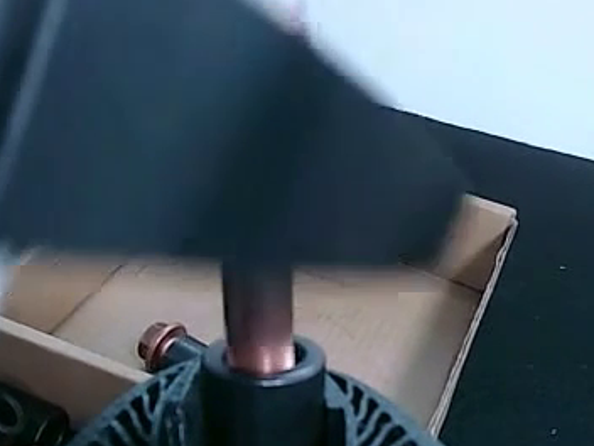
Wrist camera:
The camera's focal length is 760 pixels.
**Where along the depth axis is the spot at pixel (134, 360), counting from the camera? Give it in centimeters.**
28.3 cm

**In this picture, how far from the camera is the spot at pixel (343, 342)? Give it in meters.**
0.300 m

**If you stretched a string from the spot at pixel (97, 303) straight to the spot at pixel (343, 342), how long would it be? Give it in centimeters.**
10.0 cm

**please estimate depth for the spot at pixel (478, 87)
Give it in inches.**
18.1 in

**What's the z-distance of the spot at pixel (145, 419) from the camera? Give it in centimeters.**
11.1 cm

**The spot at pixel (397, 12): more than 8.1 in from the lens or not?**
yes

